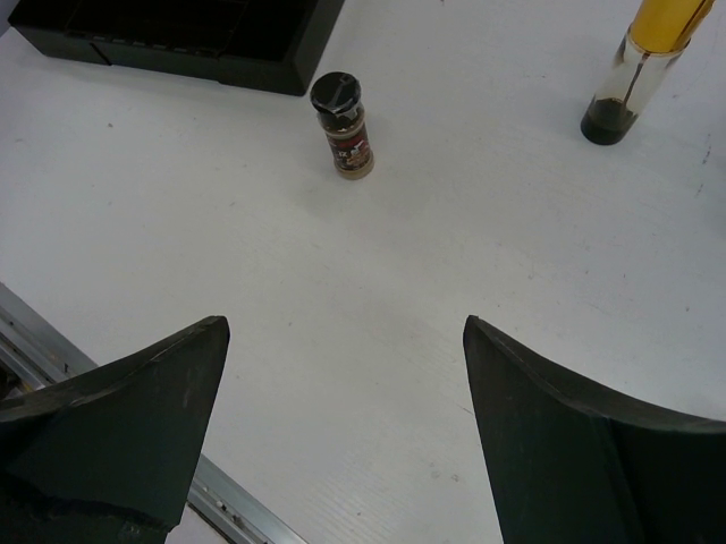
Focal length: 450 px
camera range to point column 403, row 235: 419 mm
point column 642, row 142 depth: 414 mm
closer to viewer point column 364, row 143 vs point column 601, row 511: Point column 601, row 511
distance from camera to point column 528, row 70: 456 mm
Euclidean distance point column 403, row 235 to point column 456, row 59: 211 mm
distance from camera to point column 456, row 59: 473 mm
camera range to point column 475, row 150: 436 mm
